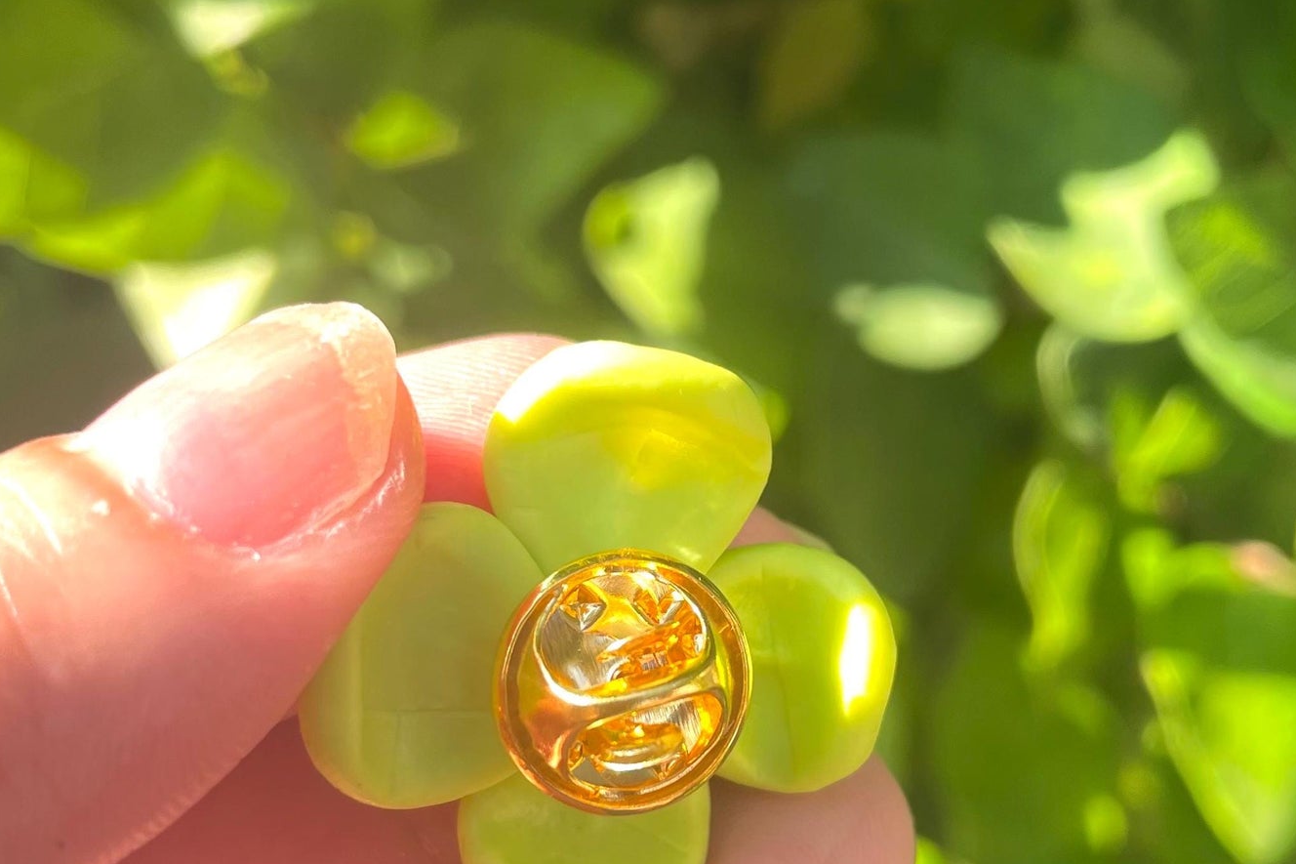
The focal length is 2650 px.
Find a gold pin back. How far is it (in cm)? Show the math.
Location: (622, 682)
Opposite edges: (555, 797), (687, 567)
Size in pixels = sqrt((687 - 555)**2 + (797 - 567)**2) = 265 px
Real size ~ 1.1 cm
Distance = focal length * real size / size in pixels = 2650 * 1.1 / 265 = 11.0 cm
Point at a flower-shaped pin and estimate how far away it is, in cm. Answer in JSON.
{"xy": [601, 648], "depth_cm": 11.3}
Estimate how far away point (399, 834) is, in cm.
14.2
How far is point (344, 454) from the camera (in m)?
0.12
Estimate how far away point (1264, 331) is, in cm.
12.5
